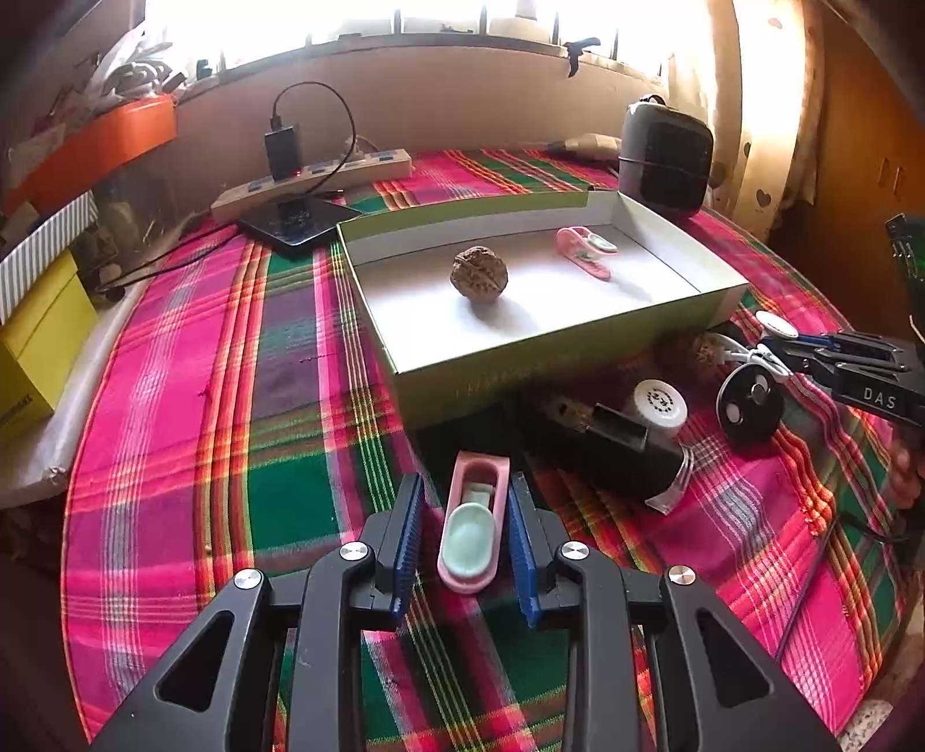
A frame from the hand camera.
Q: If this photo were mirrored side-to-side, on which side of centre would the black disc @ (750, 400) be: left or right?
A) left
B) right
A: A) left
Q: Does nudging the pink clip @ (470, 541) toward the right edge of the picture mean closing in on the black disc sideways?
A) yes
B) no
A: A) yes
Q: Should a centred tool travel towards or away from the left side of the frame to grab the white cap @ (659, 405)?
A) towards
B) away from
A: B) away from
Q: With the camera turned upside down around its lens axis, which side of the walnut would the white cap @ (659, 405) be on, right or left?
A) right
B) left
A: B) left
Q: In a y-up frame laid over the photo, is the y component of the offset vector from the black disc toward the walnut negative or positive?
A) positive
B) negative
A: A) positive
